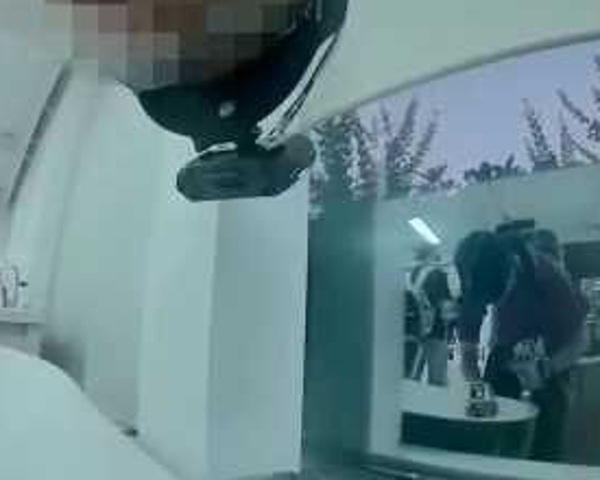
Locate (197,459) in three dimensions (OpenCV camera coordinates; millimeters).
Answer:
(-139, 285, 369)

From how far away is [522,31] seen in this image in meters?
0.384

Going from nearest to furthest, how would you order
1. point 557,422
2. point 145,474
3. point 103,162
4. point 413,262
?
1. point 145,474
2. point 557,422
3. point 413,262
4. point 103,162

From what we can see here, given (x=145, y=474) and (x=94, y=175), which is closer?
(x=145, y=474)

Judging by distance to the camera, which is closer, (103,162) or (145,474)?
(145,474)

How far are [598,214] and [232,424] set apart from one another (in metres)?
0.706

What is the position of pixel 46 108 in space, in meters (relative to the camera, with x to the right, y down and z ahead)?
(-2.079, -1.179, 2.388)

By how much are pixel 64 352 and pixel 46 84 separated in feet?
7.320

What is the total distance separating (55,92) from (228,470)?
120.09 inches

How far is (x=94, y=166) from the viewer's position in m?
1.477

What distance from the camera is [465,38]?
439 millimetres

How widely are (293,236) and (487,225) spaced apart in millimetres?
384

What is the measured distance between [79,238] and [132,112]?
23.60 inches

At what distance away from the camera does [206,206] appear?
48.3 centimetres

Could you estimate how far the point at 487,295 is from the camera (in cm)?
59.1

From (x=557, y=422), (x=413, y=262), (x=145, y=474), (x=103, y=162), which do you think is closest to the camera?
(x=145, y=474)

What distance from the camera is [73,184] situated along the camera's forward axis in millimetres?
1716

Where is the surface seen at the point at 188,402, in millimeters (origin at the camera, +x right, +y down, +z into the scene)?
(-155, 218, 406)

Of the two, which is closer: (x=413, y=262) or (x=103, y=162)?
(x=413, y=262)

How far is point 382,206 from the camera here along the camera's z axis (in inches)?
30.35

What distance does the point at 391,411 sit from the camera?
26.03 inches

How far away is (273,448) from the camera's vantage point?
1.493 feet

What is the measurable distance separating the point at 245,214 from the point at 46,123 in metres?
3.090
